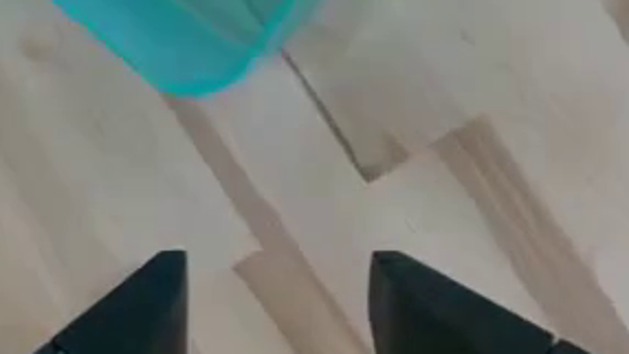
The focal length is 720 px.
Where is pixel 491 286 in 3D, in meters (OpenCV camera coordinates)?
(0.057, 0.036, 0.242)

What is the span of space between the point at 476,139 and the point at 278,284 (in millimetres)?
84

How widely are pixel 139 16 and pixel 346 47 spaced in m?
0.073

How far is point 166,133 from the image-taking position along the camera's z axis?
25.4 cm

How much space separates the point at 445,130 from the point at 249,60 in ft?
0.221

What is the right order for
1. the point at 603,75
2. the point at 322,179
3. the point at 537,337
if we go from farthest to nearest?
the point at 322,179 → the point at 603,75 → the point at 537,337

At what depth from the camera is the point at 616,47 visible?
22.2cm

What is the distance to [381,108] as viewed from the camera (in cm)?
23.9

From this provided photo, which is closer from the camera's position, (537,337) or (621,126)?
(537,337)

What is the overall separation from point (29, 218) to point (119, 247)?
0.130ft

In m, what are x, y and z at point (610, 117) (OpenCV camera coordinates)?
(0.087, -0.018, 0.226)

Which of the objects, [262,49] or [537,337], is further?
[262,49]

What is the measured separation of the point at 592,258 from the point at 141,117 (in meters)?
0.157

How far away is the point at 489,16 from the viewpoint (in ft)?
0.746

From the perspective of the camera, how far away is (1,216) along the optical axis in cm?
27.3

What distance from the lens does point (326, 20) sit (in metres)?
0.237

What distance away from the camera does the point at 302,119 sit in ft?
0.802

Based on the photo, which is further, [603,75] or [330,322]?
[330,322]

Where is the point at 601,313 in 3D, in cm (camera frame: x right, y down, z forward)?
(8.9, 4.3, 23.8)

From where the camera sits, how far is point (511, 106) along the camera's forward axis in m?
0.231

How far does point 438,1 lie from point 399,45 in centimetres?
1.8

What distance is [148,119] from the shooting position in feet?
0.834

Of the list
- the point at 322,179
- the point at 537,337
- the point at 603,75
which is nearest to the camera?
the point at 537,337
